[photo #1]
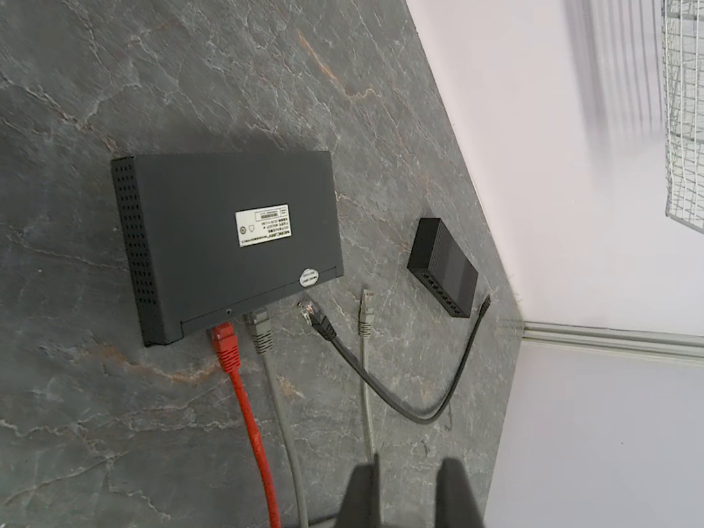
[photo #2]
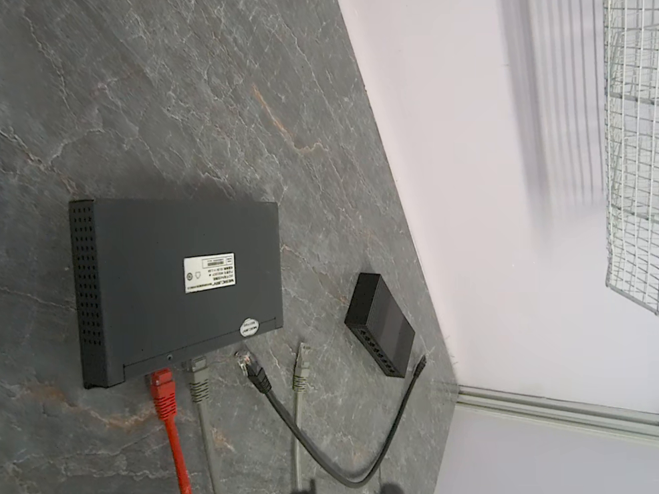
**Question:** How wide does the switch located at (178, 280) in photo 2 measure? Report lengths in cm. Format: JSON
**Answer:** {"estimate_cm": 10.0}

